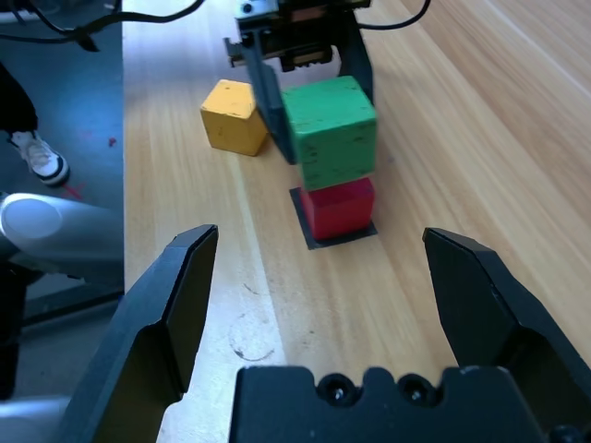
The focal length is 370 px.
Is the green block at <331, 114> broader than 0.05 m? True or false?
false

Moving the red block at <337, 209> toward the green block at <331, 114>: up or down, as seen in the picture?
up

